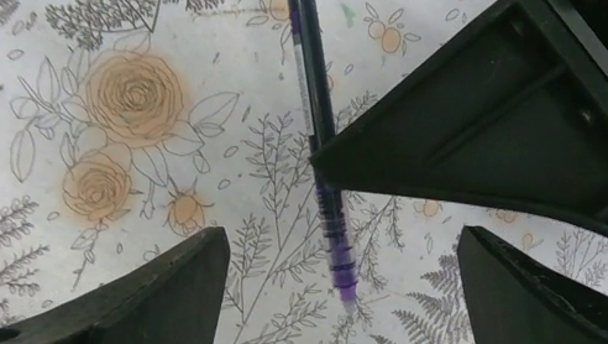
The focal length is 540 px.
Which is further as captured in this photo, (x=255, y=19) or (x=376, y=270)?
(x=376, y=270)

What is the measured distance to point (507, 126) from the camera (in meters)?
0.148

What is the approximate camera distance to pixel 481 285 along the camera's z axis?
0.399 ft

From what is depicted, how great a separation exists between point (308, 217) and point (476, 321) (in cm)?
15.1

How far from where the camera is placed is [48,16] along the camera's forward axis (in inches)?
8.59

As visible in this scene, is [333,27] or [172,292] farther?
[333,27]

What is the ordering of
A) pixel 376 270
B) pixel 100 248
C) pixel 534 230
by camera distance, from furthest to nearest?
pixel 534 230 → pixel 376 270 → pixel 100 248

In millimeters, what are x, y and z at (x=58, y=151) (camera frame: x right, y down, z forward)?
(-100, -8, 226)

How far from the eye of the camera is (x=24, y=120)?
220 millimetres

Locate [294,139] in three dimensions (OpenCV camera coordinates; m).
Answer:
(-0.004, -0.016, 0.263)

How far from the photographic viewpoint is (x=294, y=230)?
0.884 ft

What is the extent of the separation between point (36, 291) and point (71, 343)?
0.583 feet

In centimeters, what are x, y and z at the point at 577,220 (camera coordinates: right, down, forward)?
(7.5, 1.3, 14.0)

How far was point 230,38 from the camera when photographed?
0.803 feet

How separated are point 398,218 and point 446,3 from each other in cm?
12.0

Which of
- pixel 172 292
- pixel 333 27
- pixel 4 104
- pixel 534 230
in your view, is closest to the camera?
pixel 172 292

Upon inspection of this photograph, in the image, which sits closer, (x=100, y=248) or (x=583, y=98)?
(x=583, y=98)

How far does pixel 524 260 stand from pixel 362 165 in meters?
0.065

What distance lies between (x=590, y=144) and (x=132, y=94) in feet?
0.587

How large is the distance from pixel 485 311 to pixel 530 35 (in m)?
0.074

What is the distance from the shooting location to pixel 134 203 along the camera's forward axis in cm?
24.0

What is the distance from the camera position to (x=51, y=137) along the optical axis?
0.225m

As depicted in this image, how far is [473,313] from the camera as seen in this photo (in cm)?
13.0
